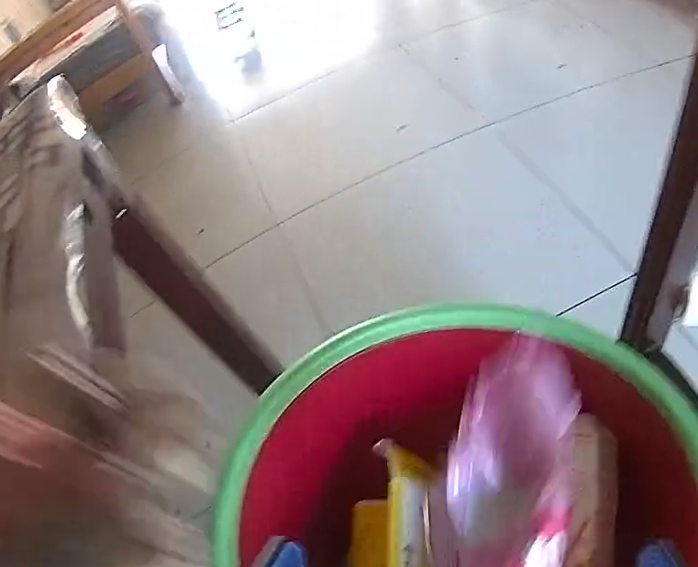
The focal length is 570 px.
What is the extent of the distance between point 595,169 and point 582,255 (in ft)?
0.898

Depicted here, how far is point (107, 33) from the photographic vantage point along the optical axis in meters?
1.822

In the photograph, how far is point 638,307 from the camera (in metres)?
0.403

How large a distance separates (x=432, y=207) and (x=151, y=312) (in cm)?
73.7

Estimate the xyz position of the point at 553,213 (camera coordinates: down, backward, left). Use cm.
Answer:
(-16.6, -118.7, -44.1)

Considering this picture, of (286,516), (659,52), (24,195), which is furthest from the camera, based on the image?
(659,52)

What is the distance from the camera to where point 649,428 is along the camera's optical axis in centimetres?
25.1

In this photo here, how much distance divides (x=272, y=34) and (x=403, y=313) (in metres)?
2.209

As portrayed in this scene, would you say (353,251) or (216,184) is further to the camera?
(216,184)

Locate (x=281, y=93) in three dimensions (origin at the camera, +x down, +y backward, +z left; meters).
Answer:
(-0.652, -1.851, 0.250)

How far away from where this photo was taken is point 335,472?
1.097ft

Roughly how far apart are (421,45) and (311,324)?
1.112m

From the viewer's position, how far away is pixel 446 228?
1244 mm

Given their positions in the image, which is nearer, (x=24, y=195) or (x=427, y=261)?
(x=24, y=195)

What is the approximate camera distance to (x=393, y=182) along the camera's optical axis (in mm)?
1390

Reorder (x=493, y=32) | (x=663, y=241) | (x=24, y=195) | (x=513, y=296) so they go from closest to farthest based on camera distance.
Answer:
(x=663, y=241), (x=24, y=195), (x=513, y=296), (x=493, y=32)

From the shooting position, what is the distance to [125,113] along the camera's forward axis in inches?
85.38

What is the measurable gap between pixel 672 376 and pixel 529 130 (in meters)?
1.092

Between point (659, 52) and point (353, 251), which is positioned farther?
point (659, 52)

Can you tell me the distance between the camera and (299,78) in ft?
6.160

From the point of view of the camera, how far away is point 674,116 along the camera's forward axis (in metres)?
1.279

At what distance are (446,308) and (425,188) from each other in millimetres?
1077

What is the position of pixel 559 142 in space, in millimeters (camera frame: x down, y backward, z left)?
(-370, -1319, -505)
